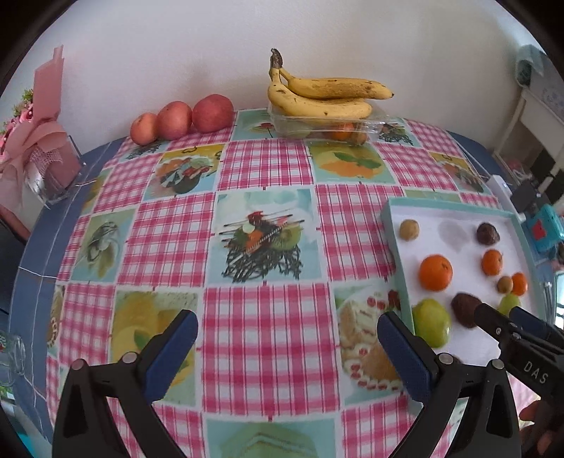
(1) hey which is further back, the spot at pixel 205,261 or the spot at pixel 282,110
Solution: the spot at pixel 282,110
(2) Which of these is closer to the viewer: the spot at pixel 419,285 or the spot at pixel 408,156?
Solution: the spot at pixel 419,285
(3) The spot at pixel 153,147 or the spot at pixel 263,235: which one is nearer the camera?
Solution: the spot at pixel 263,235
